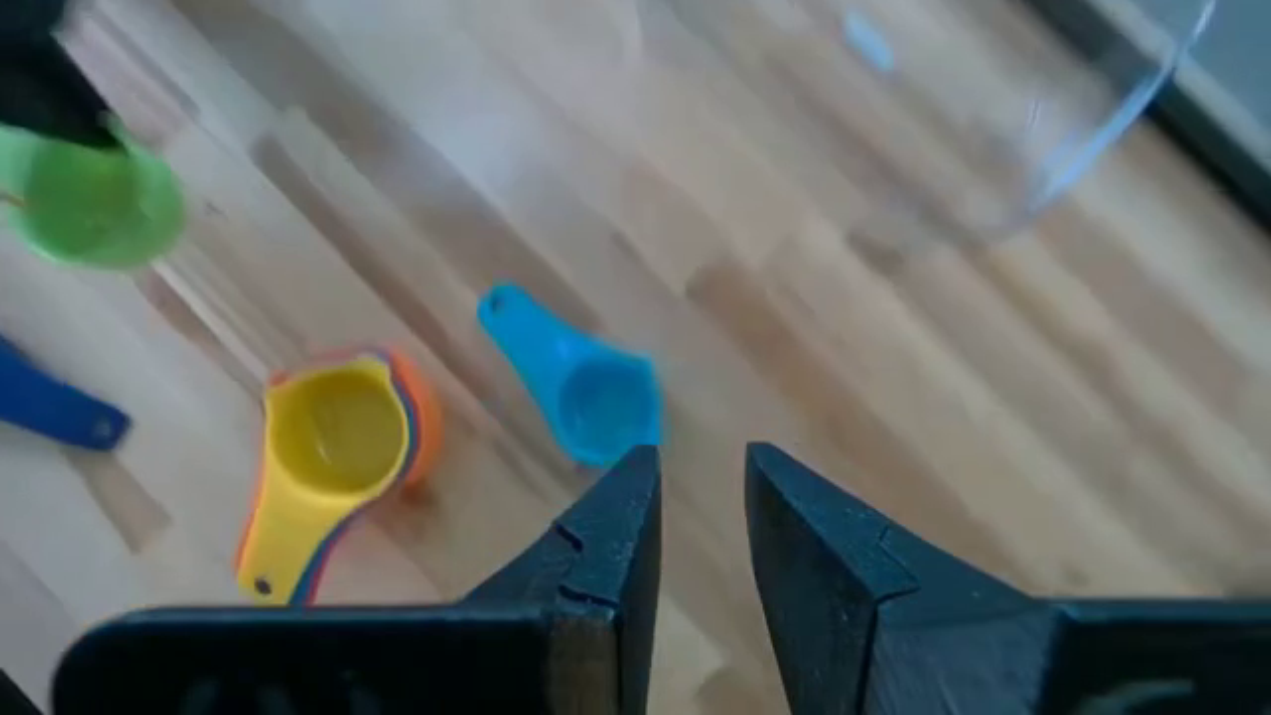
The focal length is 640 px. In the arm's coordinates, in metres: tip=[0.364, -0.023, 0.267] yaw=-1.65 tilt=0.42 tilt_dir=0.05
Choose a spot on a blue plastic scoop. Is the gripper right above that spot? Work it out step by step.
Blue plastic scoop: at (588, 380)
Where the gripper would land: (695, 418)
Gap right in the picture ≈ -0.060 m
Gap up in the picture ≈ 0.022 m
Picture right, in the arm's axes = (cos(yaw), sin(yaw)) = (cos(-1.65), sin(-1.65)) = (-0.079, -0.997)
Picture up, in the arm's axes = (-sin(yaw), cos(yaw)) = (0.997, -0.079)
Move = gap right * picture right + gap up * picture up = -0.060 * (-0.079, -0.997) + 0.022 * (0.997, -0.079) = (0.027, 0.058) m
New position = tip + move = (0.364, -0.023) + (0.027, 0.058) = (0.391, 0.035) m
Distance to move = sqrt(0.027^2 + 0.058^2) = 0.064 m
Lined up (within 0.02 m)? 0.064 >= 0.02, so no
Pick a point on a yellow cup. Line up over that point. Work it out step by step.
Yellow cup: at (350, 408)
Where the gripper would land: (695, 418)
Gap right in the picture ≈ -0.189 m
Gap up in the picture ≈ 0.007 m
Picture right, in the arm's axes = (cos(yaw), sin(yaw)) = (cos(-1.65), sin(-1.65)) = (-0.079, -0.997)
Picture up, in the arm's axes = (-sin(yaw), cos(yaw)) = (0.997, -0.079)
Move = gap right * picture right + gap up * picture up = -0.189 * (-0.079, -0.997) + 0.007 * (0.997, -0.079) = (0.022, 0.188) m
New position = tip + move = (0.364, -0.023) + (0.022, 0.188) = (0.386, 0.165) m
Distance to move = sqrt(0.022^2 + 0.188^2) = 0.189 m
Lined up already (within 0.02 m)? 0.189 >= 0.02, so no
